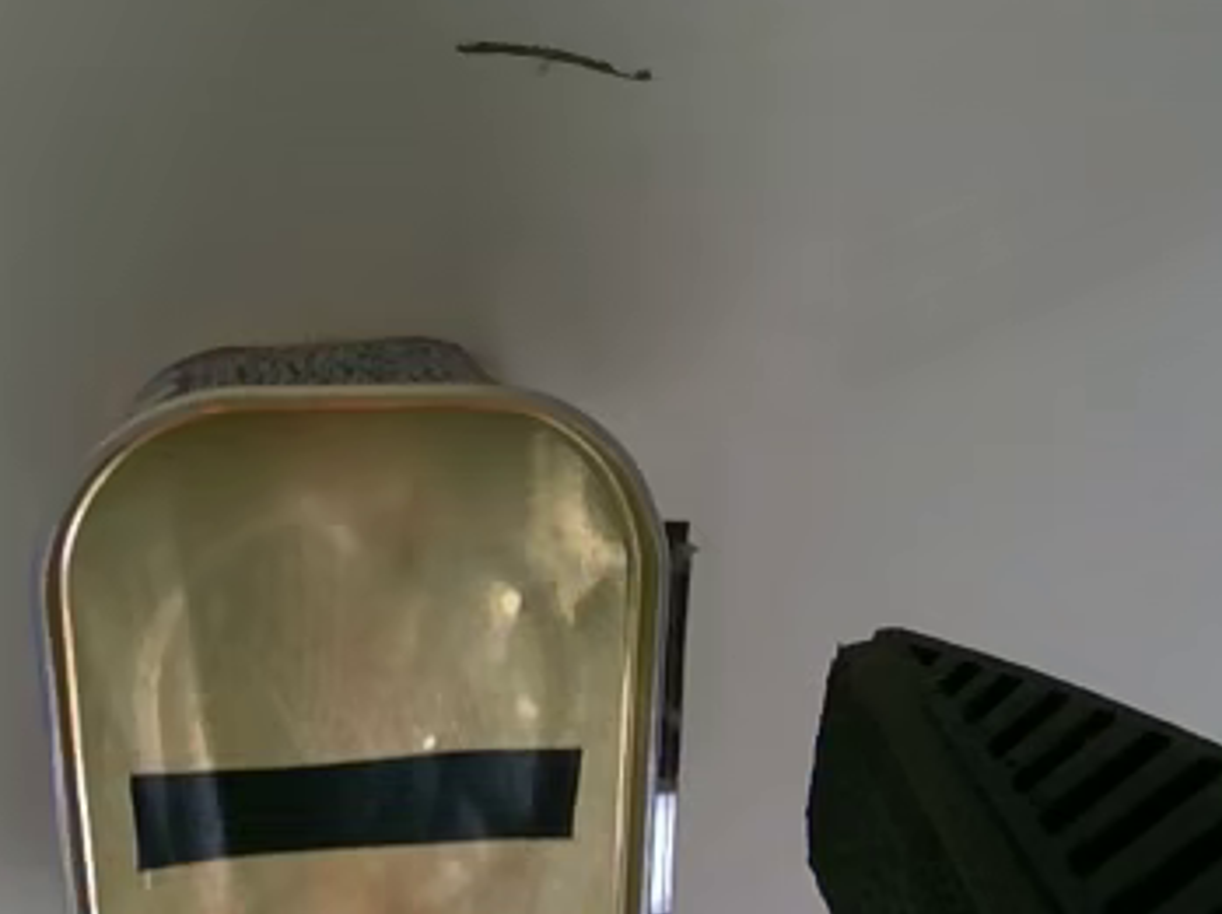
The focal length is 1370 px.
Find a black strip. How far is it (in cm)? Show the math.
Location: (439, 793)
Endpoints: (137, 823), (577, 791)
Apparent span = √((577 - 137)² + (823 - 791)²) = 441 px
Physical span ≈ 3.9 cm
Depth = focal length · physical span / apparent span = 1370 · 3.9 / 441 = 12.1 cm
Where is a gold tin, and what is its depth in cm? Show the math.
Location: (355, 614)
Endpoints: (64, 833), (646, 833)
Apparent span = 646 - 64 = 582 px
Physical span ≈ 5.3 cm
Depth = focal length · physical span / apparent span = 1370 · 5.3 / 582 = 12.5 cm
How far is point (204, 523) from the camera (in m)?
0.113
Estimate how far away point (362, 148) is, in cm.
15.6
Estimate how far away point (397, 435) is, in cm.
11.4
